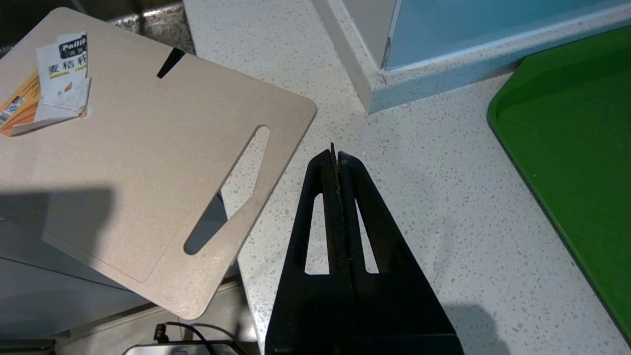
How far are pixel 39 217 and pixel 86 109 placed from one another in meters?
0.125

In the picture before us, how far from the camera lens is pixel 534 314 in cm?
29.2

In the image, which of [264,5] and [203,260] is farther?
[264,5]

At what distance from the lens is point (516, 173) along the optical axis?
348mm

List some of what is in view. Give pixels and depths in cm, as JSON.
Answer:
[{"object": "cutting board", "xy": [127, 157], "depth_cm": 36.0}]

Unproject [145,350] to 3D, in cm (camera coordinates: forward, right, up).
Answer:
(87.7, -42.4, -43.2)

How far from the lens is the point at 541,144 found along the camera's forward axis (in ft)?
1.190

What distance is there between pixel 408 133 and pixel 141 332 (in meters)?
1.103

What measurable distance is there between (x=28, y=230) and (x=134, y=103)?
0.162m

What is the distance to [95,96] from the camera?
0.392 m

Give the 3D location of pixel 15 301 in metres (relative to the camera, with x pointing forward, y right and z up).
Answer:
(0.640, -0.555, -0.229)

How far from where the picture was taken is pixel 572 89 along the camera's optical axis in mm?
392

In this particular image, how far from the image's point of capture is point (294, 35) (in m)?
0.429

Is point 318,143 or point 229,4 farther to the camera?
point 229,4

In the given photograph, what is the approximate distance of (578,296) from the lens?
0.297m

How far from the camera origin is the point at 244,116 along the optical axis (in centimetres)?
37.9

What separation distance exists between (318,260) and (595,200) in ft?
0.852

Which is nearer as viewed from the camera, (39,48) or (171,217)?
(171,217)
